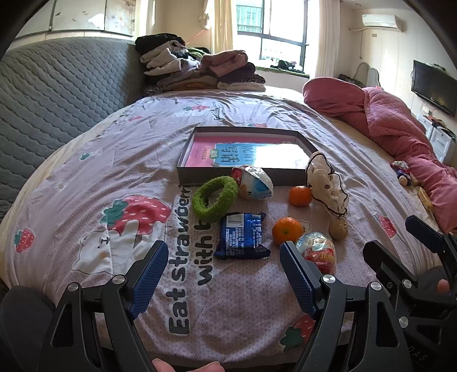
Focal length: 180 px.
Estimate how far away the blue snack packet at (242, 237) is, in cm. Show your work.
True size ≈ 5.8 cm
Endpoints: (242, 213), (242, 259)
Size in pixels = 259 − 213 = 46 px
Distance from the camera = focal length × true size ÷ size in pixels = 180 × 5.8 ÷ 46 = 22.7 cm
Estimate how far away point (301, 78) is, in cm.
235.2
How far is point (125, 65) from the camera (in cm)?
84.8
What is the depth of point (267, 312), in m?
0.155
